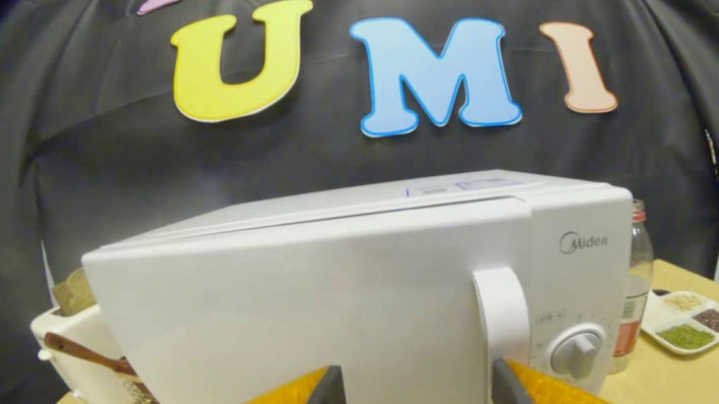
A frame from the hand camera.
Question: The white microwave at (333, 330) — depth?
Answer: 0.163 meters.

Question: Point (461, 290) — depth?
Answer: 0.151 meters.

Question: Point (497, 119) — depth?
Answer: 0.627 meters.

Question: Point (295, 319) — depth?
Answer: 0.165 meters.

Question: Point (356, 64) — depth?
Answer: 0.634 meters.

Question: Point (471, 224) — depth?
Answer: 0.147 meters.

